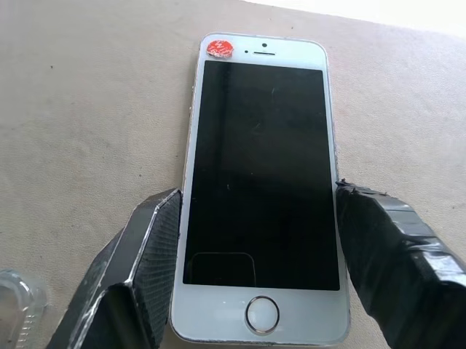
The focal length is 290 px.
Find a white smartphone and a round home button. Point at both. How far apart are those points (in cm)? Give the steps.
White smartphone: pixel (261, 275), depth ≈ 9.0 cm
Round home button: pixel (263, 313), depth ≈ 8.5 cm
Difference in the image plane ≈ 1.0 cm
Depth difference = 9.0 - 8.5 = 0.5 cm
Total distance = sqrt(difference in the image plane^2 + depth difference^2) = sqrt(1.0^2 + 0.5^2) = 1.1 cm
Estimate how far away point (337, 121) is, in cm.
12.7
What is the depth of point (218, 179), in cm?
10.2
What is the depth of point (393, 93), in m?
0.137
